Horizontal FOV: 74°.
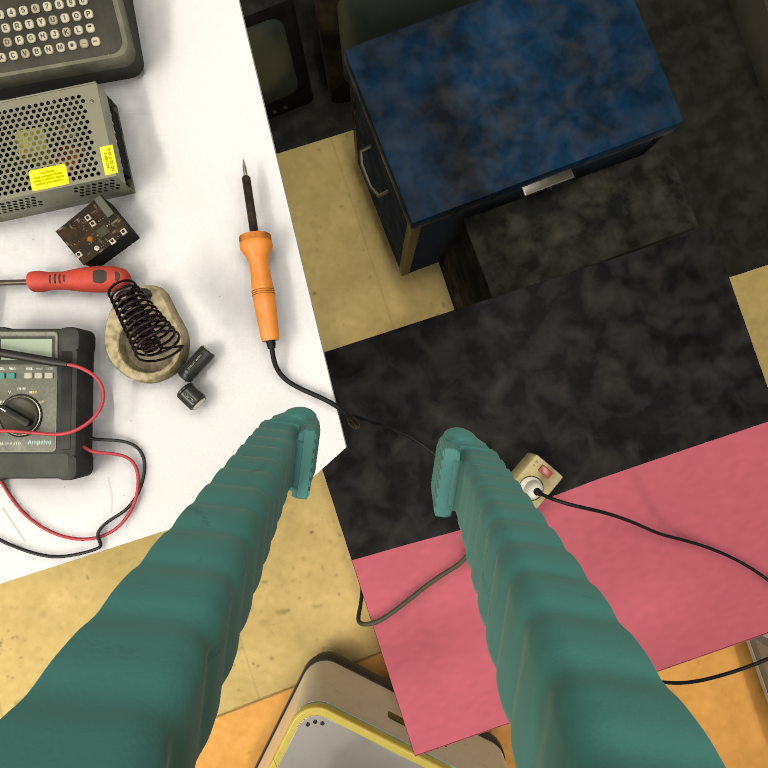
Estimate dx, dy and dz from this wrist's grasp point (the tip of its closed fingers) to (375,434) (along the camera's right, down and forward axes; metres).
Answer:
(-0.009, 0.035, 0.497)

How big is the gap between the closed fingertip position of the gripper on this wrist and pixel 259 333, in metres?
0.289

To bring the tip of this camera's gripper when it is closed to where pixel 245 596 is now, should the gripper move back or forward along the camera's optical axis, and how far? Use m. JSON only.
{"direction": "back", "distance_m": 0.165}

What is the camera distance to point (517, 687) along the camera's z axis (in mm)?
111

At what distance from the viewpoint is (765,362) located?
1308mm

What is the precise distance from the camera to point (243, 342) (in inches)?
21.20

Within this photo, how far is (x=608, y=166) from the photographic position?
1.036 m

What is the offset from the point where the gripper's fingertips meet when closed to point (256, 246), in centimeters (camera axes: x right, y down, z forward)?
(-12.5, -18.4, 21.2)

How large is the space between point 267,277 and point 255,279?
12 millimetres

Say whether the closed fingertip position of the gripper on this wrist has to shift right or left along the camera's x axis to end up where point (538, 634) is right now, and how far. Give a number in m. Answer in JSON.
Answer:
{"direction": "right", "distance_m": 0.037}

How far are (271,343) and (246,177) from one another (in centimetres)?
17.6

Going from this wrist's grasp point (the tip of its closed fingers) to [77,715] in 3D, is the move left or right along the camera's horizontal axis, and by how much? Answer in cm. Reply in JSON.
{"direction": "left", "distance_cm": 3.6}

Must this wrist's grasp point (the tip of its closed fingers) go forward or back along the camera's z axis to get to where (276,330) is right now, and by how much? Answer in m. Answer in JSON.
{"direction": "forward", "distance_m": 0.218}

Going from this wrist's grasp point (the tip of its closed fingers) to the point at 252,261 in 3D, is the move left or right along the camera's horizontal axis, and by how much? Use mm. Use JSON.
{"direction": "left", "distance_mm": 130}

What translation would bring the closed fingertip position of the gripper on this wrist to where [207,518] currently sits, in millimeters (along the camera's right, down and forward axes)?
(-43, -9, -164)

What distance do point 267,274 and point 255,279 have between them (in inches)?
0.53

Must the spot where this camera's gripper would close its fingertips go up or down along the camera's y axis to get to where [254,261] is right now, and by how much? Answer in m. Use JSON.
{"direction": "up", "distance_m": 0.170}

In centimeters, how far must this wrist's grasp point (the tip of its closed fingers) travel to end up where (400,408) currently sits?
50.0

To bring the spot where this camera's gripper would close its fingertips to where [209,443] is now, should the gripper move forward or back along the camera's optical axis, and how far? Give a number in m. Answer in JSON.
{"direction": "forward", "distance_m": 0.234}

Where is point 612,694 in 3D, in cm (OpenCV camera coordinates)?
(3.8, 5.2, 8.5)
